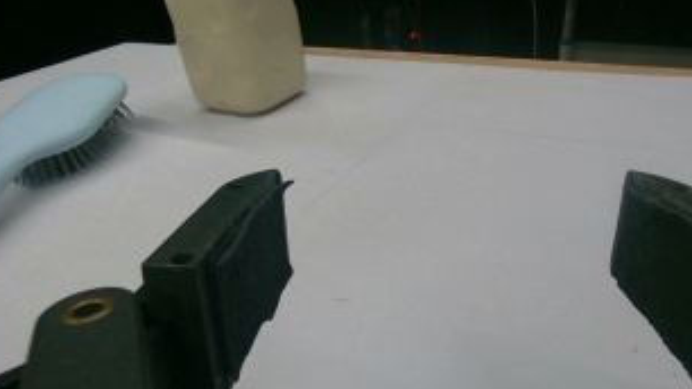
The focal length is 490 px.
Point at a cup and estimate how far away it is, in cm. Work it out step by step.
Location: (236, 35)
Edges: (180, 50), (300, 28)
Apparent size = √((300 − 180)² + (50 − 28)²) = 122 px
Physical size ≈ 9.7 cm
Distance = focal length × physical size / apparent size = 490 × 9.7 / 122 = 39.0 cm
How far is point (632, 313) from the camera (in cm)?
19.1
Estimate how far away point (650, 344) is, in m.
0.178
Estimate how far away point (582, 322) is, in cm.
19.0
